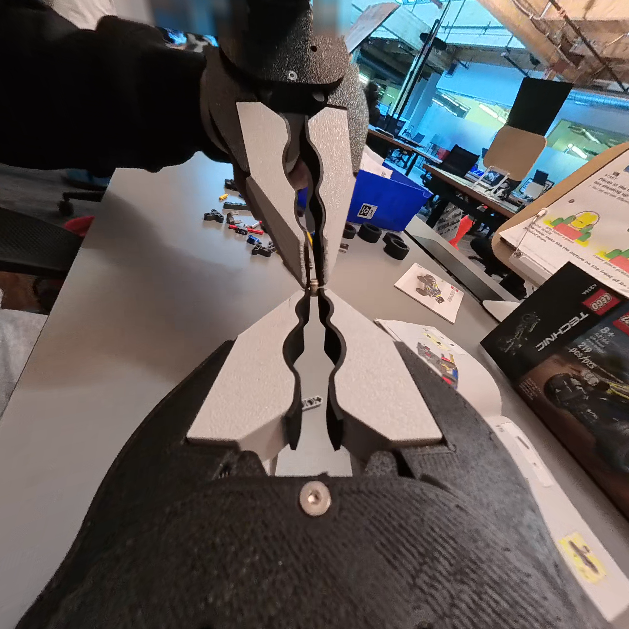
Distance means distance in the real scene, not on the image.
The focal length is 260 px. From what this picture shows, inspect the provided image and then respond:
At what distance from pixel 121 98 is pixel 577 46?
8139mm

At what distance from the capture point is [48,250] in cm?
27.4

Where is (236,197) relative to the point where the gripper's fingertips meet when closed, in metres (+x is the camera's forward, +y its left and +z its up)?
(0.295, 0.132, 0.184)

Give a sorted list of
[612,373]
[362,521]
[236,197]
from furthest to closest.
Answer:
[236,197] → [612,373] → [362,521]

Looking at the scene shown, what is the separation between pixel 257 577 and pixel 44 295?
0.817 meters

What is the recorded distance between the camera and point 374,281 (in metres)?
0.405

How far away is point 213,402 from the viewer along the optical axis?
72mm

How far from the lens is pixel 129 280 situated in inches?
9.20

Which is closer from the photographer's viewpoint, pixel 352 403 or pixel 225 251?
pixel 352 403

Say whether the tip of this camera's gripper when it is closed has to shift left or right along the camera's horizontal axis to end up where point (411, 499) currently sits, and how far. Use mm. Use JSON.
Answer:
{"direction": "right", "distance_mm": 18}

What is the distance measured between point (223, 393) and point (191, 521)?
0.104ft

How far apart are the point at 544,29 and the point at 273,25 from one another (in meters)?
7.708

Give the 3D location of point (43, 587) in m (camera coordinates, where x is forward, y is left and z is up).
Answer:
(0.105, 0.108, -0.108)

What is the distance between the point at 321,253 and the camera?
14.6cm

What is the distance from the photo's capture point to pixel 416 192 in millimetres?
564

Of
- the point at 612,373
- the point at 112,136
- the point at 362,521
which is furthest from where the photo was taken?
the point at 612,373

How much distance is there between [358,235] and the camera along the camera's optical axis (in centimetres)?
52.2

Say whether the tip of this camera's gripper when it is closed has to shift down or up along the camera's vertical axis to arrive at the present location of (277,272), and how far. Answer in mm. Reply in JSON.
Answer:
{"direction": "up", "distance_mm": 37}

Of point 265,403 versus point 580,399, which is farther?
point 580,399

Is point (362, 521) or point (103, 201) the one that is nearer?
point (362, 521)

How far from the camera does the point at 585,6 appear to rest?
160.48 inches

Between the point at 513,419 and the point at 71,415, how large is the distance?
0.379m

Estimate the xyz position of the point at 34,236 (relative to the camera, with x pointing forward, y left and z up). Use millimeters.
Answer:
(276, 293, 82)

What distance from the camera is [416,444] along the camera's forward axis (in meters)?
0.064

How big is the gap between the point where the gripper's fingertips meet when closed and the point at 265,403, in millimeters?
90

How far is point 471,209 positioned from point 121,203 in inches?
85.68

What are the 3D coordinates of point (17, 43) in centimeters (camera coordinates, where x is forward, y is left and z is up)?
(18.0, 20.3, 18.5)
